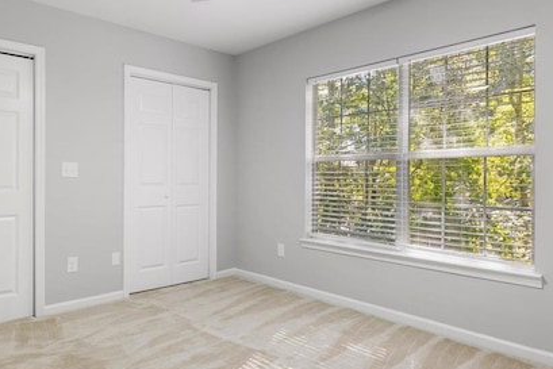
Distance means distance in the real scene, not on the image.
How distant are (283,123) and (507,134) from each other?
205 centimetres

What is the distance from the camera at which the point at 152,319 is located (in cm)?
324

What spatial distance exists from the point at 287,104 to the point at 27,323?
2.98 m

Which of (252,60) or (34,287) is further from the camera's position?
(252,60)

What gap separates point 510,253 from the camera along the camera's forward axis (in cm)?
280

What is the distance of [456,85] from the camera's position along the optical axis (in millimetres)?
3036

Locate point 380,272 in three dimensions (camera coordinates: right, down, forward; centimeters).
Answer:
(84, 71, 341)

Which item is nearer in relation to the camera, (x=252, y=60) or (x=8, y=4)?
(x=8, y=4)

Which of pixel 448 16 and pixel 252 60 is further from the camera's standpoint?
pixel 252 60

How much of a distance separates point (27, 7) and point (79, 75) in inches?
24.4

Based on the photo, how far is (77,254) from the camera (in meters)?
3.49

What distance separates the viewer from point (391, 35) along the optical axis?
3336 mm

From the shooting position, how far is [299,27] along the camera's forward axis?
12.8ft

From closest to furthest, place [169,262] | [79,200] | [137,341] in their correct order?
1. [137,341]
2. [79,200]
3. [169,262]

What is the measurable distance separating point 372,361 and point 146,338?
5.03ft

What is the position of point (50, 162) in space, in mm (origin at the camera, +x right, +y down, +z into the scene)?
(-1890, -181, 3327)

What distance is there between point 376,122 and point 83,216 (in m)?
2.66

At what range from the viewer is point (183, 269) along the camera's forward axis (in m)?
4.33

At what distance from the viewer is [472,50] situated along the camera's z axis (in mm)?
2954

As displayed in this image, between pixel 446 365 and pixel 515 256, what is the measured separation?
2.78 feet

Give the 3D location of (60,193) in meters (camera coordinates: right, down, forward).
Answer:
(-1.84, 0.08, 3.38)

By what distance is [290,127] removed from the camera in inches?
163

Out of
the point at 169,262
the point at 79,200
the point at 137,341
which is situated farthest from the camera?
the point at 169,262
